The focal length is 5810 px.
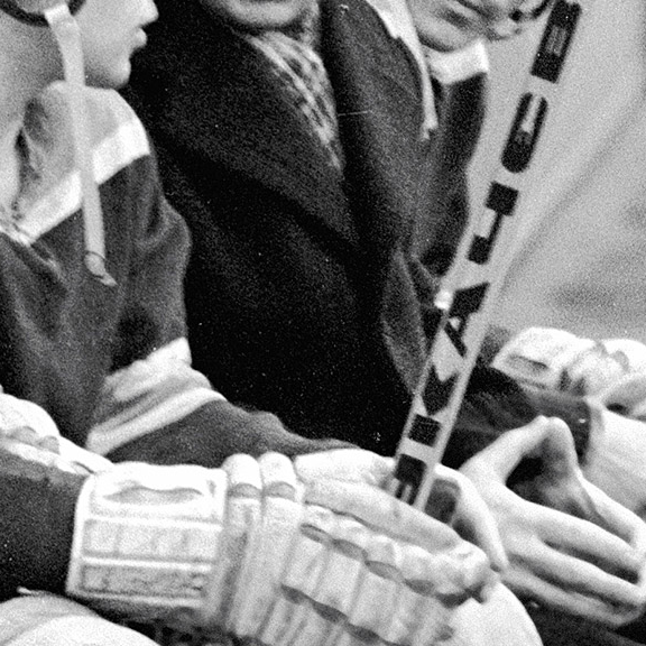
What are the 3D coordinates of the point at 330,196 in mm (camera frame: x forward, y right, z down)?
(5214, 7, -113)

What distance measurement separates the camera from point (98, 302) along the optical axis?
4672 millimetres

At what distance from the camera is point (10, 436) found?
4263 mm

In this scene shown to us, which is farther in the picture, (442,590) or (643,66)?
(643,66)

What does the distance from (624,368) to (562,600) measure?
3.49 ft

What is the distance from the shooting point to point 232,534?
4220 millimetres

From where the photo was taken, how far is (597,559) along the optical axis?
492cm

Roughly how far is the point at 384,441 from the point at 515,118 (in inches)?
33.4

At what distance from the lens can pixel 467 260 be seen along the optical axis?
4632mm

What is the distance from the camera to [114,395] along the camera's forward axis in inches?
192

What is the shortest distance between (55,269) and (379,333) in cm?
77

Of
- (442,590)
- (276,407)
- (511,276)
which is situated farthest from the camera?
(511,276)

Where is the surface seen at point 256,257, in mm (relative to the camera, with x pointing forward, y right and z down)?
(5219, -60, -59)

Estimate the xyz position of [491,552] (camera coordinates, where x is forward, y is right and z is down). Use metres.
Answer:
(4.50, 0.13, 0.18)

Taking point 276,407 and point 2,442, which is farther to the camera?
point 276,407

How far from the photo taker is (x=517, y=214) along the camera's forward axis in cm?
460

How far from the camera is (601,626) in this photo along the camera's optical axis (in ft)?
17.5

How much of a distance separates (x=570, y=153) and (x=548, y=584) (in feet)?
30.8

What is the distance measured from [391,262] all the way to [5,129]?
826 millimetres

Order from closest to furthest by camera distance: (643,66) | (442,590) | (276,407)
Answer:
(442,590) < (276,407) < (643,66)

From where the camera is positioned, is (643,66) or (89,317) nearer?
(89,317)

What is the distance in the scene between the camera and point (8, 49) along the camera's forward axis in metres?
4.48

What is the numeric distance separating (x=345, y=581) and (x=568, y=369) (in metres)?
1.90
